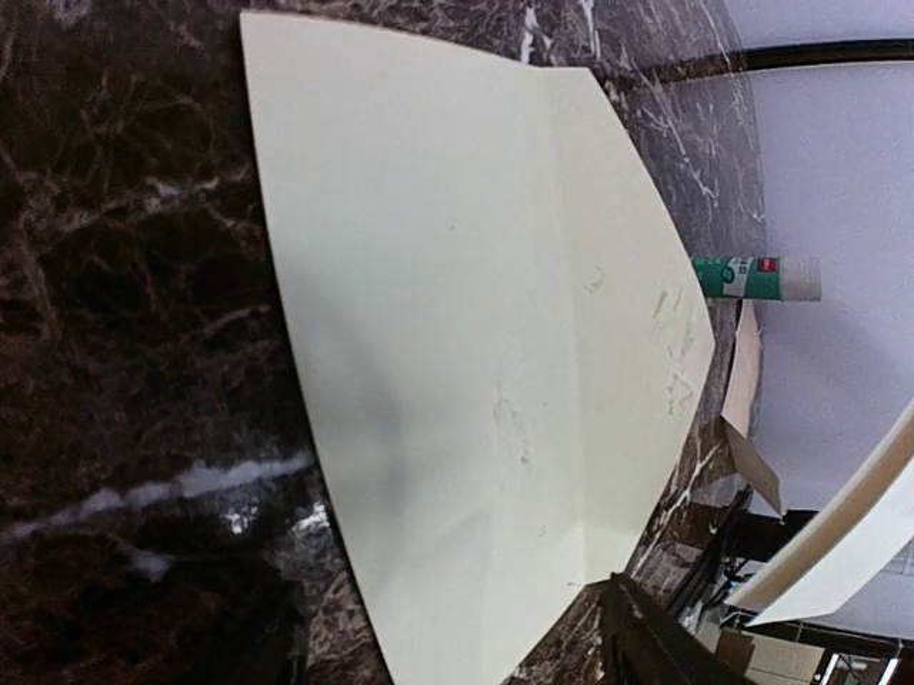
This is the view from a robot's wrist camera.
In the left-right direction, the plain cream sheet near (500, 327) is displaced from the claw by 1.3 centimetres to the right.
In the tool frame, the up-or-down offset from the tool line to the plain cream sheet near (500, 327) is 3.4 centimetres up.
